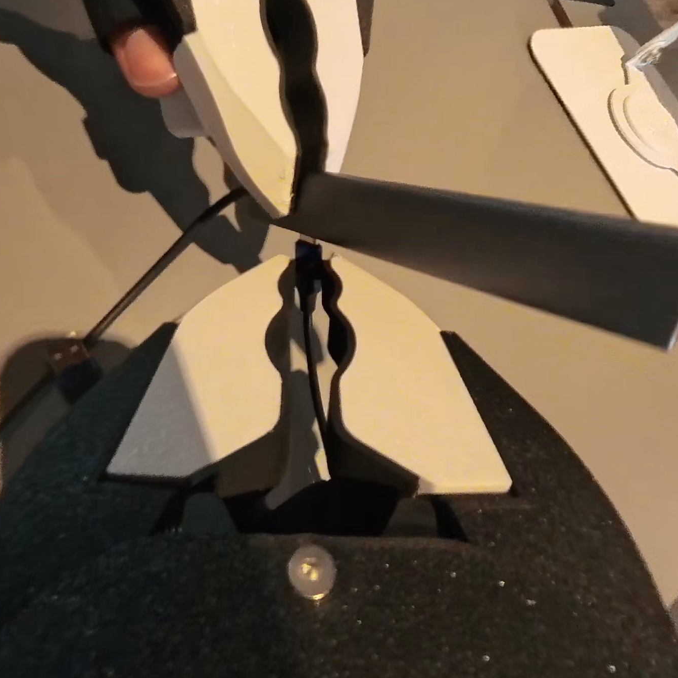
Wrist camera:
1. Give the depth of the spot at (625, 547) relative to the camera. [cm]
The spot at (625, 547) sits 6.5 centimeters from the camera.
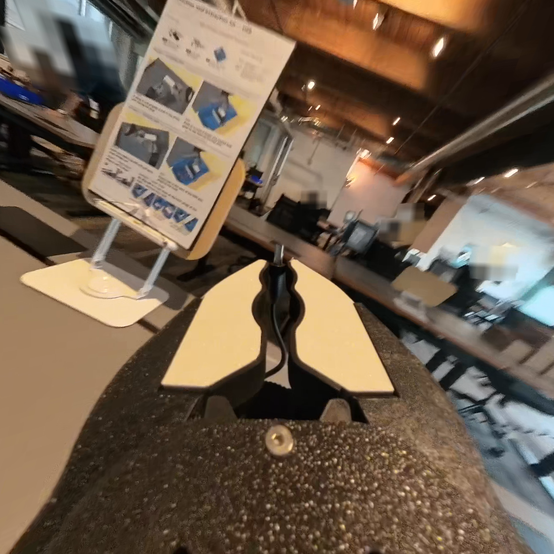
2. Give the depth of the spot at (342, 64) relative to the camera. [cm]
The spot at (342, 64) sits 453.2 centimeters from the camera.
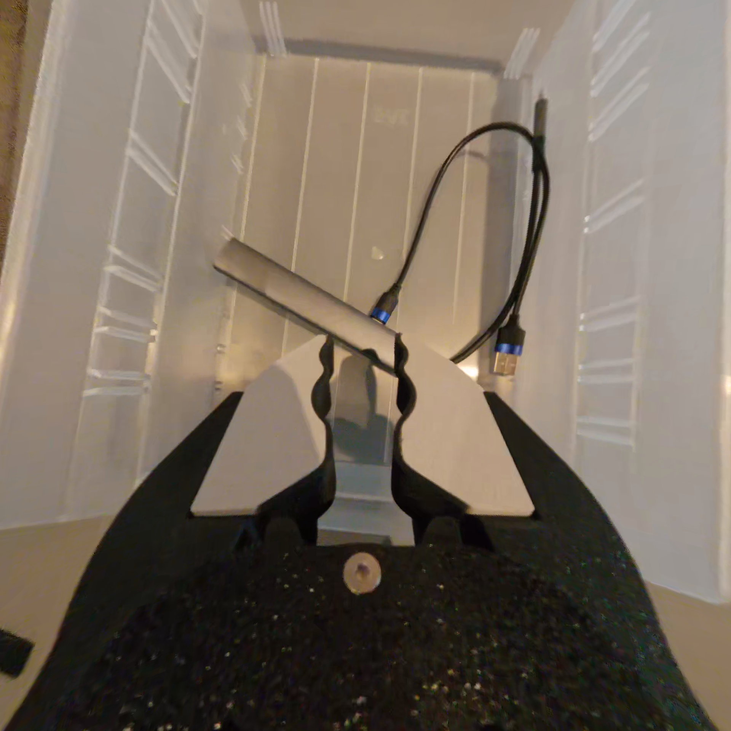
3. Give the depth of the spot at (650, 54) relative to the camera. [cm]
The spot at (650, 54) sits 12.0 centimeters from the camera.
